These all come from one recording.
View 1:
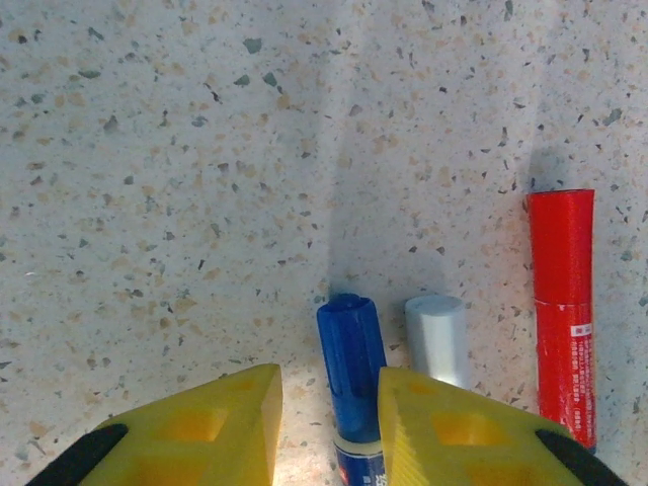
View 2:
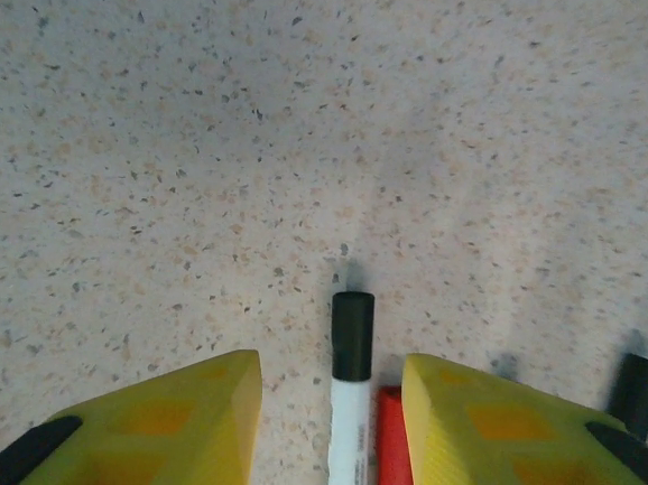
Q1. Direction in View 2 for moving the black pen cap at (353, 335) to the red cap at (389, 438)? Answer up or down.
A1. down

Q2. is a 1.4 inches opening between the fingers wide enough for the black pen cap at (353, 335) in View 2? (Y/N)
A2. Y

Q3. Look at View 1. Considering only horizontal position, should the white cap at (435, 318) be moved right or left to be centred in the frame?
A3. left

